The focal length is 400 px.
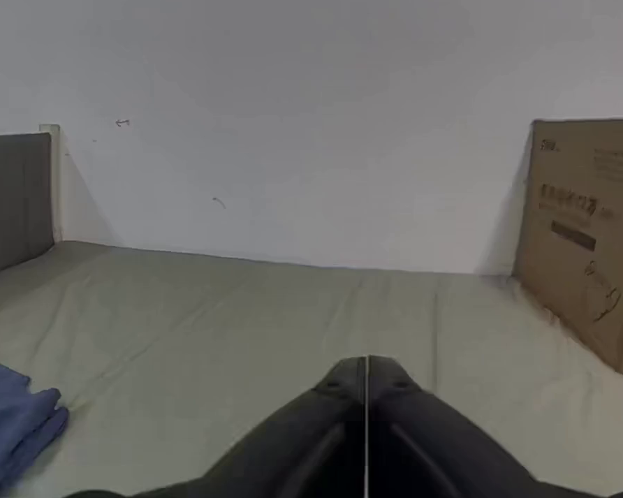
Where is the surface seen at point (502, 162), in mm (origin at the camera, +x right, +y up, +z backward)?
(565, 250, -1063)

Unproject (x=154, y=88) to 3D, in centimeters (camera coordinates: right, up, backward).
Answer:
(-48.4, 46.1, -106.9)

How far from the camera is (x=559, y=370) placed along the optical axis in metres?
0.62

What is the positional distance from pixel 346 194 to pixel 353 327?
1.462 feet

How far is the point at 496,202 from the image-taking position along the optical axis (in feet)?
3.61

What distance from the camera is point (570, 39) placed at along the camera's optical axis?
908 millimetres

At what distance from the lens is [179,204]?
1.16 metres

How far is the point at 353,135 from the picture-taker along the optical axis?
1.07m

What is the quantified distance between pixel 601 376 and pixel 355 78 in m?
0.95

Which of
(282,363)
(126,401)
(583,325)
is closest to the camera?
(126,401)

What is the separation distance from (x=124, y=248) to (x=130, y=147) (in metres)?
0.32

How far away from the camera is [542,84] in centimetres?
97.0

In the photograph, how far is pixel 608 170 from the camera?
26.54 inches

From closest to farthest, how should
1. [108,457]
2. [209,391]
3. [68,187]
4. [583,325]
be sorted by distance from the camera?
[108,457] < [209,391] < [583,325] < [68,187]

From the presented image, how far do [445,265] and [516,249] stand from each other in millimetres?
240

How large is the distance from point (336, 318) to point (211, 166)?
23.24 inches

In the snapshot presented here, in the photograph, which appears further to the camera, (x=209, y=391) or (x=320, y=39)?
(x=320, y=39)

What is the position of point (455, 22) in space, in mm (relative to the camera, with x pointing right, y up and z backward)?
(401, 643, -951)

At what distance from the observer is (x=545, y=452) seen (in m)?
0.43

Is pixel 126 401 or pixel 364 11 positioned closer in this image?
pixel 126 401

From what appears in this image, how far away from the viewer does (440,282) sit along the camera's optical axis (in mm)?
1070

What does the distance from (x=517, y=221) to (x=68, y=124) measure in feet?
4.84
